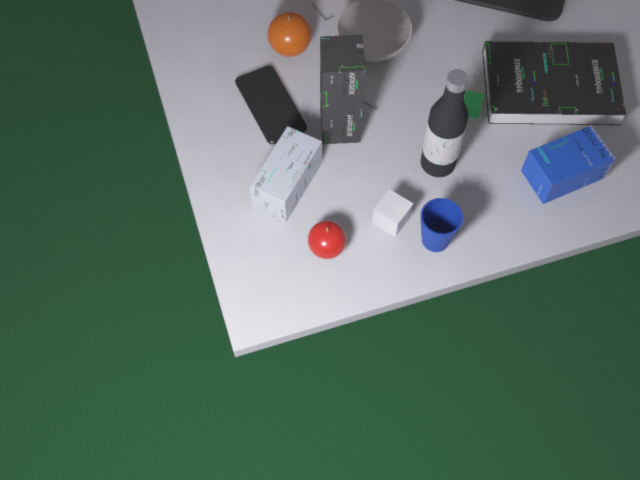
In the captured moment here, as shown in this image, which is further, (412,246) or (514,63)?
(514,63)

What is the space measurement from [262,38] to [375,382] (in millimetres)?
887

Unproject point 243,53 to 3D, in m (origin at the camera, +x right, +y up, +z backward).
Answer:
(-0.138, 0.336, -1.544)

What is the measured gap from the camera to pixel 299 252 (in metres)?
1.365

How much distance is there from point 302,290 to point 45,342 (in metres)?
1.003

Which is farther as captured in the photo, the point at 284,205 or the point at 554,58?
the point at 554,58

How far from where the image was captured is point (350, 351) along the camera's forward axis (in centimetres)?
207.5

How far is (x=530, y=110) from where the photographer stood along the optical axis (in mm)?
1451

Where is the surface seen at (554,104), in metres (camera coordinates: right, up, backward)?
(0.399, 0.231, -1.456)

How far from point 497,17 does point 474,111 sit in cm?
23.3

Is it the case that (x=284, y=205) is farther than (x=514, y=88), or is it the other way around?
(x=514, y=88)

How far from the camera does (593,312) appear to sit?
212.0 cm

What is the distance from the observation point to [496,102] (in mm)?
1458

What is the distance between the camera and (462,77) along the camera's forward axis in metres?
1.234

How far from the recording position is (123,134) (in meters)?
2.357

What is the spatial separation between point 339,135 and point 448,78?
259mm

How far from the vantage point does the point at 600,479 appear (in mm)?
1938
